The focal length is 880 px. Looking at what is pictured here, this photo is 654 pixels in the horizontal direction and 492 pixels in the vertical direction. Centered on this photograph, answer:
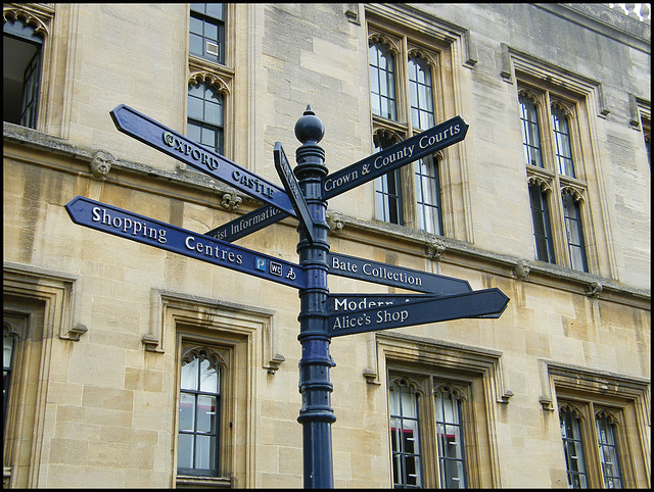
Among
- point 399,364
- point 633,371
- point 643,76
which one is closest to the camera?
point 399,364

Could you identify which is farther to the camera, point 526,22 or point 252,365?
point 526,22

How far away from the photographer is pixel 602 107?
16.3 metres

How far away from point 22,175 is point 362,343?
4658 millimetres

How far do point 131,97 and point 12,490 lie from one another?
4967mm

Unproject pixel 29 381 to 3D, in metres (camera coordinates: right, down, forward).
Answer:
(-3.09, 1.41, 9.12)

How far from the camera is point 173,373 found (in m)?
10.0

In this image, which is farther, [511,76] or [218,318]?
[511,76]

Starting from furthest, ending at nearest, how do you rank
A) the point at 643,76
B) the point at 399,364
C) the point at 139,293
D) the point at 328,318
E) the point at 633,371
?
1. the point at 643,76
2. the point at 633,371
3. the point at 399,364
4. the point at 139,293
5. the point at 328,318

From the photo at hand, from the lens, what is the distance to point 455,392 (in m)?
12.6

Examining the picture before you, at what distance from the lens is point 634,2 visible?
1825 cm

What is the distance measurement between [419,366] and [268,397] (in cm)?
265

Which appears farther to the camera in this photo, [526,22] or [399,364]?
[526,22]

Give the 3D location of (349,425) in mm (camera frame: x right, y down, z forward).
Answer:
(283, 2205, 10805)

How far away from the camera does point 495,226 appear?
13.7 m

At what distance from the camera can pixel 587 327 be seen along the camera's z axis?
544 inches

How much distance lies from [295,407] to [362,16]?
6.60 meters

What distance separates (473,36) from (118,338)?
8.69 m

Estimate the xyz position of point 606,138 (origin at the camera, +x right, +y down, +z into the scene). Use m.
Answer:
(5.14, -1.98, 16.16)

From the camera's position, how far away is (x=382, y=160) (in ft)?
22.7

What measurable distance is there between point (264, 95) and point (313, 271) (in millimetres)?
6234

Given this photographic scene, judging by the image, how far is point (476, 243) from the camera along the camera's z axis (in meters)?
13.3

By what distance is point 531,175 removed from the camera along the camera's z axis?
1510 cm
